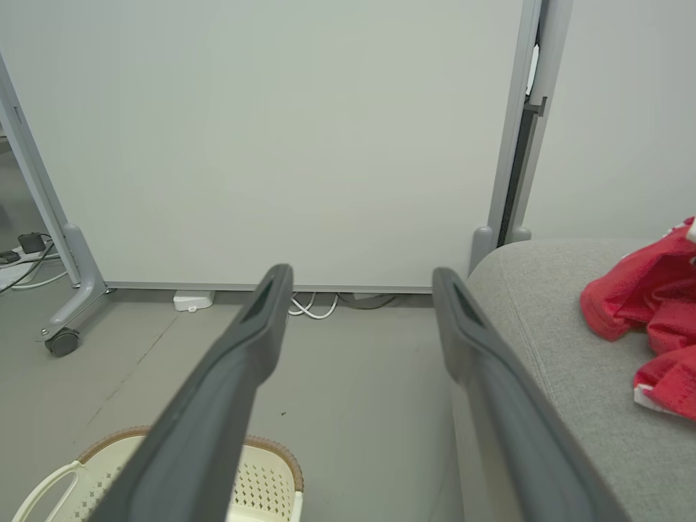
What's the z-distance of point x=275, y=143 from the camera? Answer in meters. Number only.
0.690
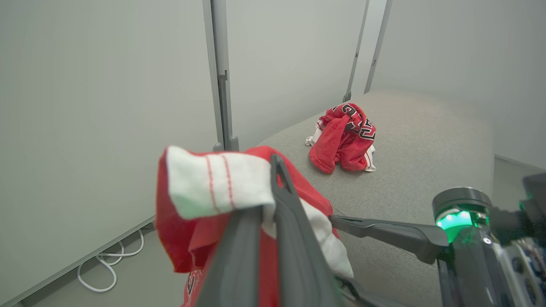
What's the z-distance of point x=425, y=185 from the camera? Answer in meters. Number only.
0.424
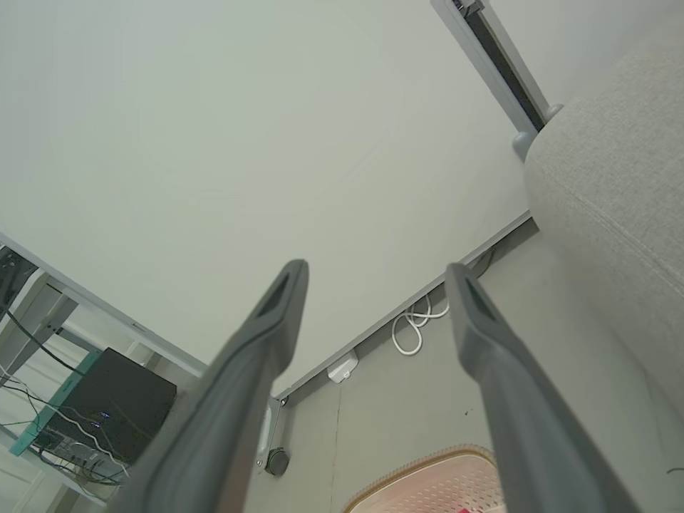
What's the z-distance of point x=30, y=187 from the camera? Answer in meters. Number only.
0.739
